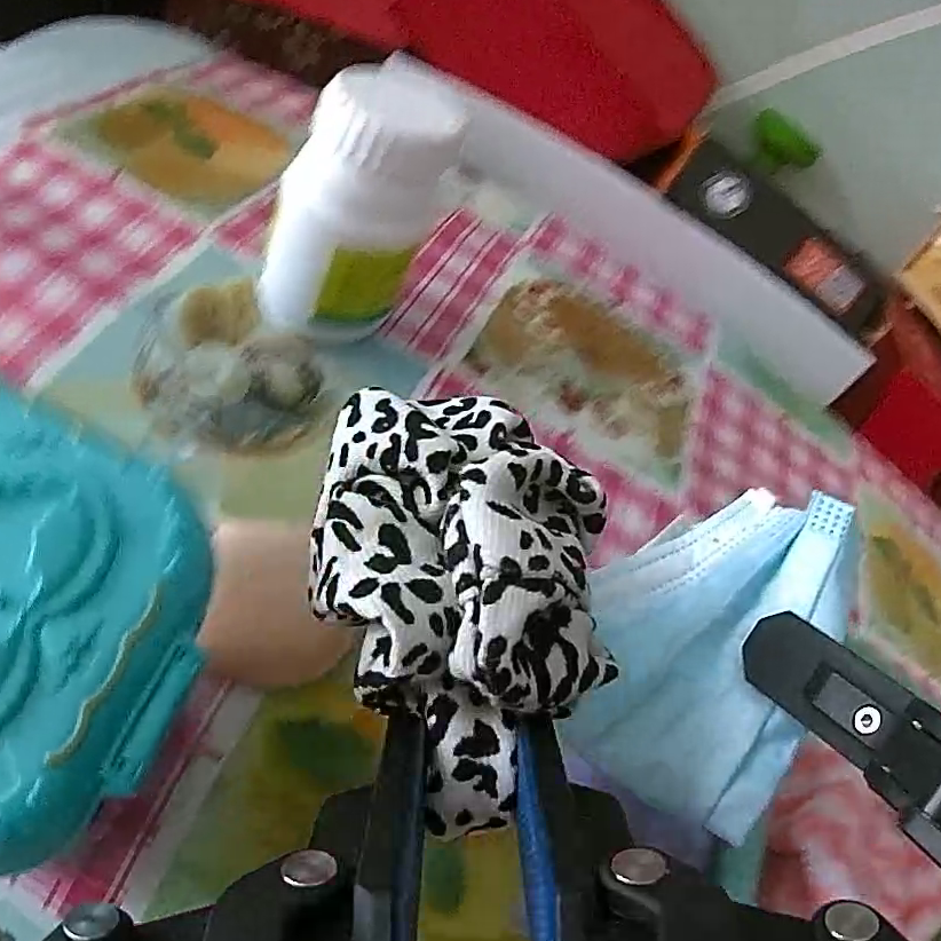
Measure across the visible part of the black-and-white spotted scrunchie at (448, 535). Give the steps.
Real span ≈ 4.4 cm
Edge pixels: (326, 618), (586, 599)
Span in pixels = sqrt((586 - 326)^2 + (618 - 599)^2) = 261 px
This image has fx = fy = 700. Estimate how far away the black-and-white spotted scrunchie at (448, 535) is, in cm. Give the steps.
Distance from the camera = focal length * real span / span in pixels = 700 * 4.4 / 261 = 11.8 cm
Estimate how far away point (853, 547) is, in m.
0.16
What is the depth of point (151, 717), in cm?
10.2
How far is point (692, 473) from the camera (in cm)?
31.9
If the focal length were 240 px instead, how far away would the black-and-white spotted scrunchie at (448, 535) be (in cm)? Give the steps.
Distance from the camera = focal length * real span / span in pixels = 240 * 4.4 / 261 = 4.0 cm
